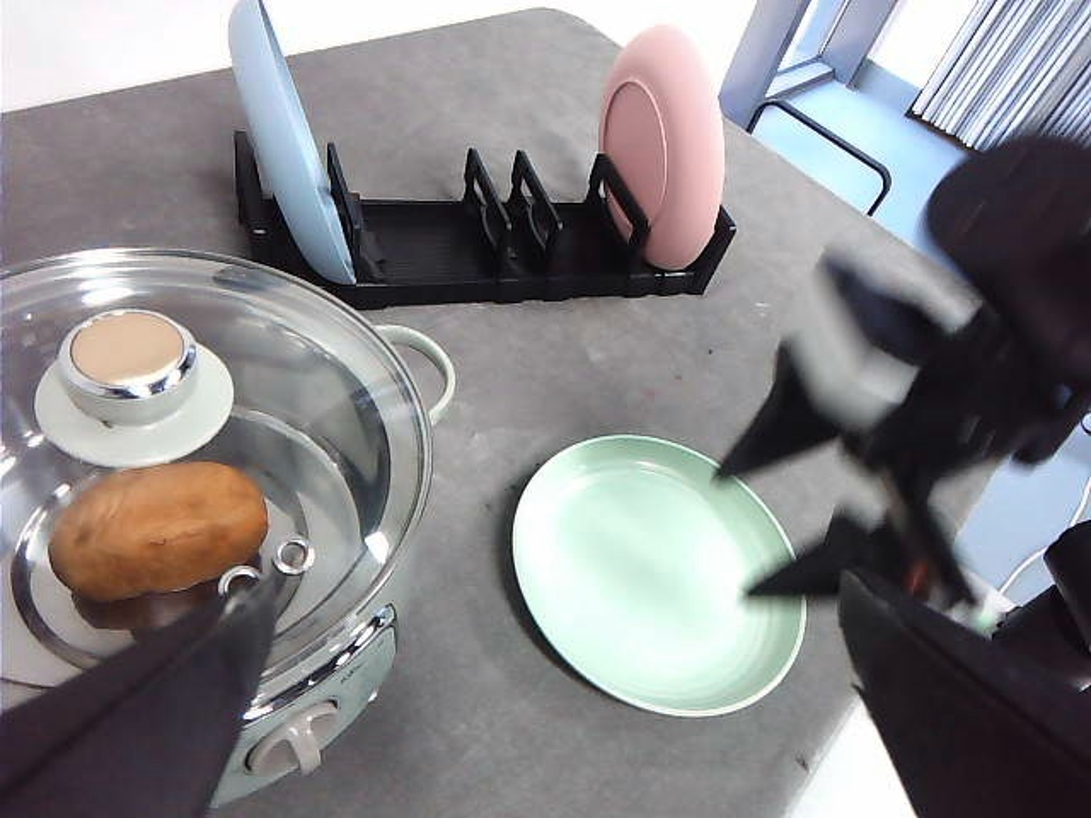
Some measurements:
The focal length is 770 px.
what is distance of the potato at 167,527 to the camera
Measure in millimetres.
357 mm
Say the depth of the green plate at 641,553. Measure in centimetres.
53.4 cm
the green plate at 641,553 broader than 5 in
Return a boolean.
True
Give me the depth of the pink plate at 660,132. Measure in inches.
24.4 in
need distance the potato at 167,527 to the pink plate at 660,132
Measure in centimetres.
46.0 cm
